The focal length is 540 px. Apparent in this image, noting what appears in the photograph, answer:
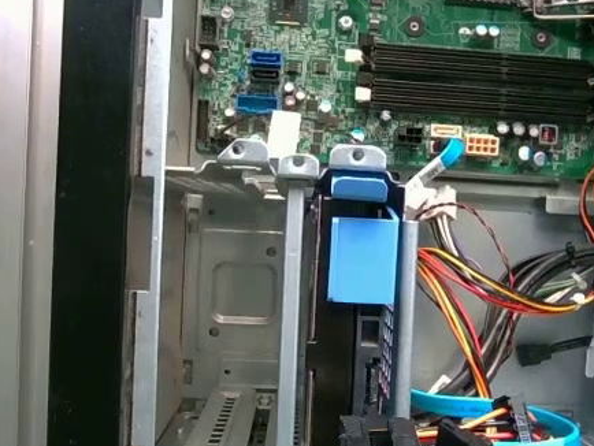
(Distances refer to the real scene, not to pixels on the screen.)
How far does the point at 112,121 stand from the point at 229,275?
0.180 metres

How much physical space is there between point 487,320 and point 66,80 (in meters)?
0.218

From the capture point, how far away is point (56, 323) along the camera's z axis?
149 mm

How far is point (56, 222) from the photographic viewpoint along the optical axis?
14.9cm

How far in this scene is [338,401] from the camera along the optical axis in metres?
0.169

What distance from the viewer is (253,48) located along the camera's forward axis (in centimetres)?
30.4

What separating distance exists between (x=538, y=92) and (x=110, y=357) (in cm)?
26.4

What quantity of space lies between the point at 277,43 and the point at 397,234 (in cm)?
17.8

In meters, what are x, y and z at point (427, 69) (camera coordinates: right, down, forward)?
(0.073, -0.086, 0.297)

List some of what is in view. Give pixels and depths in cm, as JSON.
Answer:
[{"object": "blue latch", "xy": [360, 256], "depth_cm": 16.4}, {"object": "disk", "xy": [351, 364], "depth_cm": 16.9}, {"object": "green motherboard", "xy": [453, 34], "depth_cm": 30.3}]

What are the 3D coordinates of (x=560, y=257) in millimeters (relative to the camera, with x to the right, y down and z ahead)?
(135, 18, 267)

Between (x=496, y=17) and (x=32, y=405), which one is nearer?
(x=496, y=17)

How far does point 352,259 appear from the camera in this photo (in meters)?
0.164

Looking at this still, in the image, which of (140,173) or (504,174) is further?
(504,174)

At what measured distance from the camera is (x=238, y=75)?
30.3cm

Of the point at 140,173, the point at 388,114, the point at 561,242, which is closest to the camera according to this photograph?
the point at 140,173

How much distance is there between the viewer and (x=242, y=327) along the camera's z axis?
1.046ft

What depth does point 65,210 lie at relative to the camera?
149mm
